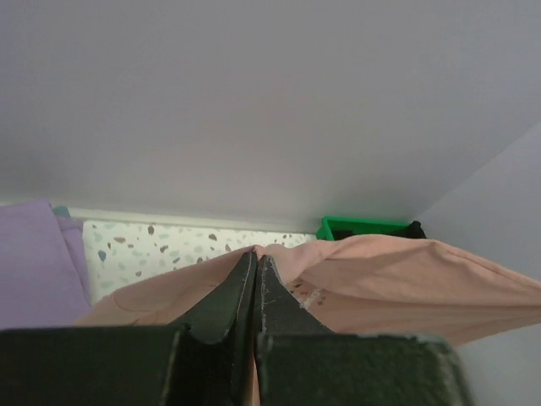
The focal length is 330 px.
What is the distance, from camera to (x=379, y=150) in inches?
27.57

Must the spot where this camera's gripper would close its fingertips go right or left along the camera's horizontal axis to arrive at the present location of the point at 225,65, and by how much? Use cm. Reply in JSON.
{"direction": "left", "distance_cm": 6.3}

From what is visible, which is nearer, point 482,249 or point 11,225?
point 11,225

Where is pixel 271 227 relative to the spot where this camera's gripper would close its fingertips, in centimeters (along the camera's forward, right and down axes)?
(66.4, -0.2, 2.8)

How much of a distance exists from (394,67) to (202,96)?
1.024 feet

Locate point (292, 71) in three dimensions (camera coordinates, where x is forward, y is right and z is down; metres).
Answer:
(0.494, 0.024, -0.202)

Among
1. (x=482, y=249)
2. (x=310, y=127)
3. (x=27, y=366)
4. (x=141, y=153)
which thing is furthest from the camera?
(x=482, y=249)

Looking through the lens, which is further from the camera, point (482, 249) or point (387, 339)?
point (482, 249)

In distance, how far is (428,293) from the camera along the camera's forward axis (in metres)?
0.20

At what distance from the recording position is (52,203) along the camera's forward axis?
0.59m

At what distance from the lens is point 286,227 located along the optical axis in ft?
2.74

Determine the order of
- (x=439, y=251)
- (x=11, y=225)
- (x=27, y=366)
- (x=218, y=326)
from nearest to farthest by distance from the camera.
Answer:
(x=27, y=366) < (x=218, y=326) < (x=439, y=251) < (x=11, y=225)

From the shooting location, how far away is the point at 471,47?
540 millimetres

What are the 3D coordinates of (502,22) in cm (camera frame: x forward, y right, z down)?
(51.6, 35.9, -29.0)

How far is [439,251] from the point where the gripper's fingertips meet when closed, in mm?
117

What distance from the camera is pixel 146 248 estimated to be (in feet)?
2.05

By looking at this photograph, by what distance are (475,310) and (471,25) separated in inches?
19.31

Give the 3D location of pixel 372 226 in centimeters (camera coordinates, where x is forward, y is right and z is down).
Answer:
(93.1, 27.3, 5.8)

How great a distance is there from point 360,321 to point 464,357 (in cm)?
83.9

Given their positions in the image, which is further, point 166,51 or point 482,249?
point 482,249

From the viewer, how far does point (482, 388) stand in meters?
0.81

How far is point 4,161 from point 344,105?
0.55 meters

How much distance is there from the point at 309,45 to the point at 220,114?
0.17 meters

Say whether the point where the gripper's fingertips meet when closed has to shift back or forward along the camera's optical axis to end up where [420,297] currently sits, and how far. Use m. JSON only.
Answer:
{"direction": "forward", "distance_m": 0.056}

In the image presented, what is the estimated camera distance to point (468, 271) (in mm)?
200

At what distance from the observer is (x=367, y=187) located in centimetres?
80.5

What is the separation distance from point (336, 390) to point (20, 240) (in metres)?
0.56
